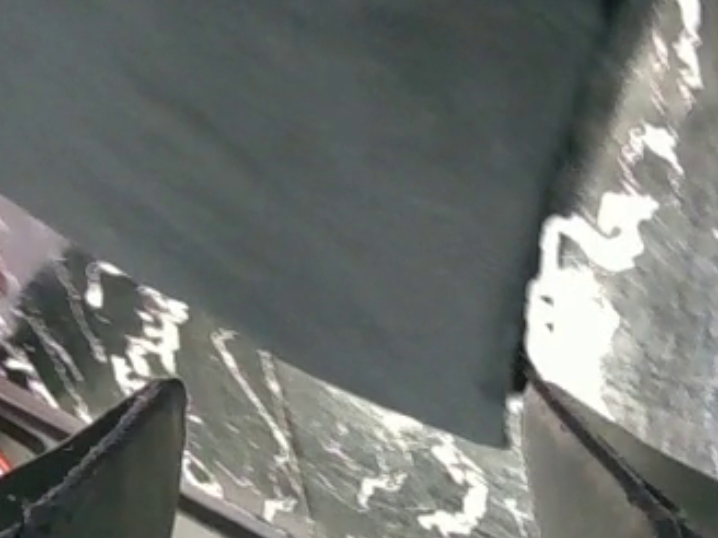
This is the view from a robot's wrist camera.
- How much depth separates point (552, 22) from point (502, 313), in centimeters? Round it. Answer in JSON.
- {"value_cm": 6}
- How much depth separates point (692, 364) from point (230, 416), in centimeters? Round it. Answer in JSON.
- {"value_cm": 17}
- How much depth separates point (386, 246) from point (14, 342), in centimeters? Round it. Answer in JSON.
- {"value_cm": 24}
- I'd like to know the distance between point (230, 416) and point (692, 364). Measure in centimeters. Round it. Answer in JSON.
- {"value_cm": 22}
